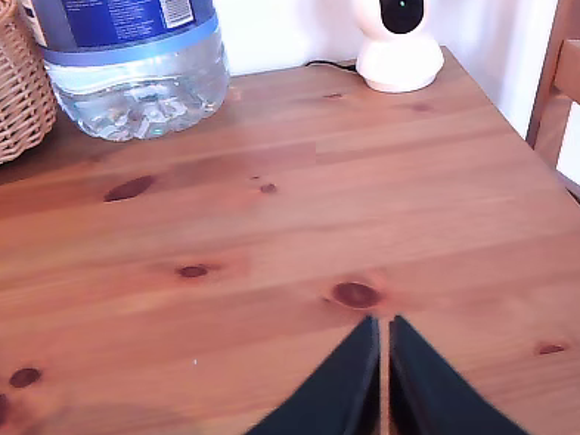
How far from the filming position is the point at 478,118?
0.54 m

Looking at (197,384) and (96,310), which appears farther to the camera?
(96,310)

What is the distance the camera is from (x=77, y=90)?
0.57 m

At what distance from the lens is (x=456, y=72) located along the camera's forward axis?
629 millimetres

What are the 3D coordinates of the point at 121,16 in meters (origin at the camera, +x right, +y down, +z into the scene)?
(-0.127, -0.154, 0.527)

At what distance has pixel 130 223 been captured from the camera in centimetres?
48.1

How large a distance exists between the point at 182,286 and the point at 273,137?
0.641 feet

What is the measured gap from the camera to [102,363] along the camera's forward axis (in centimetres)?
36.5

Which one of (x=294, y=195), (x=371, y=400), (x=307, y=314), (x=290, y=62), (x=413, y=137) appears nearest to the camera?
(x=371, y=400)

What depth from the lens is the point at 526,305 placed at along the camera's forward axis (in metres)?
0.34

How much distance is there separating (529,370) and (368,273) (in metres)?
0.11

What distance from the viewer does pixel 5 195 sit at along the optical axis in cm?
54.5

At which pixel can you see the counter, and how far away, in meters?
(245, 236), 0.443 meters

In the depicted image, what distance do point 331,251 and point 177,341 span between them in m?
0.10

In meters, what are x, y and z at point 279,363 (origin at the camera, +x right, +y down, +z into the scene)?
(-0.005, 0.073, 0.341)

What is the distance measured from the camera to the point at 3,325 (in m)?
0.41

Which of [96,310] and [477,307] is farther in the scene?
[96,310]

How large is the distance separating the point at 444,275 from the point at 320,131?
221mm
